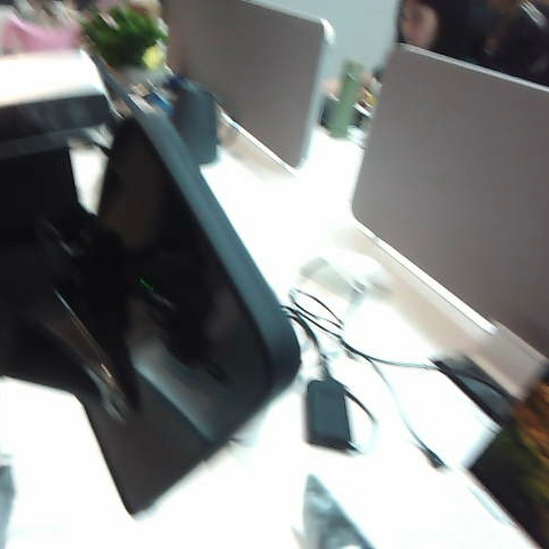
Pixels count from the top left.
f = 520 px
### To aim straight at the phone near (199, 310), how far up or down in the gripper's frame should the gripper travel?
0.9 cm up

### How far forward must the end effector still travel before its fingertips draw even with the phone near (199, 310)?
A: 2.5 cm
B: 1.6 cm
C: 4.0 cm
C

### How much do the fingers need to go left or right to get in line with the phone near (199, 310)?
0.7 cm to the right

